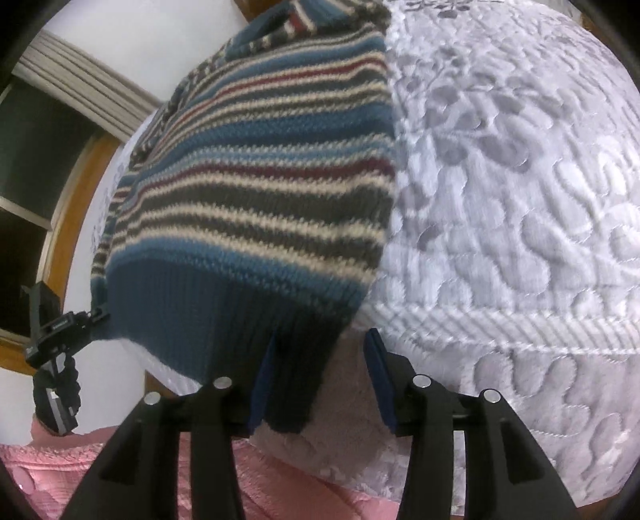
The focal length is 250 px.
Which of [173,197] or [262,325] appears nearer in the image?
[262,325]

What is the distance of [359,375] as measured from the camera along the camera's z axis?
109 millimetres

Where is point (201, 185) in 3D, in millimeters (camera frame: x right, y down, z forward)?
(-86, -63, 155)

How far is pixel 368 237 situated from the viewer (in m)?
0.109

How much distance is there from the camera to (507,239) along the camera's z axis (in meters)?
0.088

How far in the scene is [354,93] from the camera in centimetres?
13.2

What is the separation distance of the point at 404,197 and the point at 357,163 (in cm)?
3.2

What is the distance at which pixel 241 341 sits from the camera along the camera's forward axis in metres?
0.127

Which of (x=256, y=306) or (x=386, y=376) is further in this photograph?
(x=256, y=306)

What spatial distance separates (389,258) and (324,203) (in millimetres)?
44

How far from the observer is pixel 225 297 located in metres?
0.132

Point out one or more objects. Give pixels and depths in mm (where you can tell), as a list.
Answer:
- sweater (260, 180): 139 mm
- bedspread (519, 200)

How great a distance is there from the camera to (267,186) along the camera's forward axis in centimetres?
13.7

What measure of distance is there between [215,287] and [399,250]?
10.4 cm

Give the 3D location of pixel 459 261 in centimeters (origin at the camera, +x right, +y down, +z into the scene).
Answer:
(6.1, -0.5, 9.6)

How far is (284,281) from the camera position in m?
0.120

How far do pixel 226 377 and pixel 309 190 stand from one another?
0.332 feet

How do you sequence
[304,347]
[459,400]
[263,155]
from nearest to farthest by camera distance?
[459,400]
[304,347]
[263,155]
